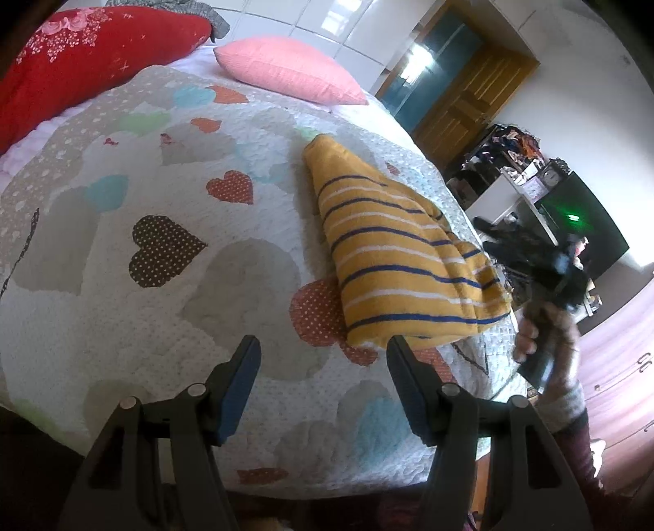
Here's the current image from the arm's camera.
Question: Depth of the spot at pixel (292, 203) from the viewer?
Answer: 288 millimetres

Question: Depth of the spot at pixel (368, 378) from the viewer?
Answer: 200 millimetres

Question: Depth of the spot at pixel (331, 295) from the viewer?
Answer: 233 millimetres

